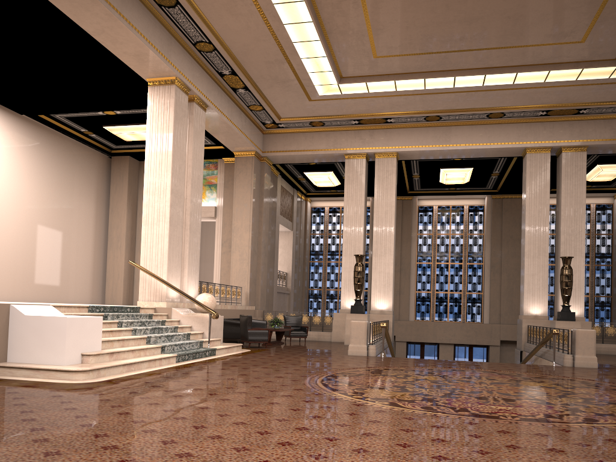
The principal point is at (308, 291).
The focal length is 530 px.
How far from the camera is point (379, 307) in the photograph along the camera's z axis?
17.5 meters

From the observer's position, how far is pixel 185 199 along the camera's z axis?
13.4 meters

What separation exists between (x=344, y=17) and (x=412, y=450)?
34.4ft

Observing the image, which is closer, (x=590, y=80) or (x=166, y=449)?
(x=166, y=449)

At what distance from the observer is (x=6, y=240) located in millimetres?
14816

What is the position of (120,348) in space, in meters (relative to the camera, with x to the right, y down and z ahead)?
(-3.05, 0.91, 8.62)

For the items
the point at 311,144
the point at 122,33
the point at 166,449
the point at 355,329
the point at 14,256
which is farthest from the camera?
the point at 311,144

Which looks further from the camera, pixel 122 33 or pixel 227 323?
pixel 227 323

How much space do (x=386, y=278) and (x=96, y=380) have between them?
39.3 feet

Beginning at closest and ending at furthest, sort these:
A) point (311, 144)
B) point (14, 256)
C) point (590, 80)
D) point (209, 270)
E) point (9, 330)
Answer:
point (9, 330)
point (590, 80)
point (14, 256)
point (311, 144)
point (209, 270)

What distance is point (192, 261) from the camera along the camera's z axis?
1355 centimetres

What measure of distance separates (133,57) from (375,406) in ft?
31.6

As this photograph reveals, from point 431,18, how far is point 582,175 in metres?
7.87

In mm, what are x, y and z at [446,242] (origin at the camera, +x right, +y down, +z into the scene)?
(6358, -2252, 24300)

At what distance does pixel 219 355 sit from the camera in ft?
36.8

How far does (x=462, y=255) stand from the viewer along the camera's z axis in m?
24.1

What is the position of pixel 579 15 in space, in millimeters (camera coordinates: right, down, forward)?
(5741, -5844, 11227)

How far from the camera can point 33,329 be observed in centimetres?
734

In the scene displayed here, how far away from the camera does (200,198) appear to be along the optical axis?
13920 millimetres

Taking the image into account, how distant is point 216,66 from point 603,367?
38.3 ft

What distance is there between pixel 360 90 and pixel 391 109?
5.68ft

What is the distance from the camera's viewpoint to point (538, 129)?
649 inches

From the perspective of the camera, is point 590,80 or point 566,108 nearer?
point 590,80
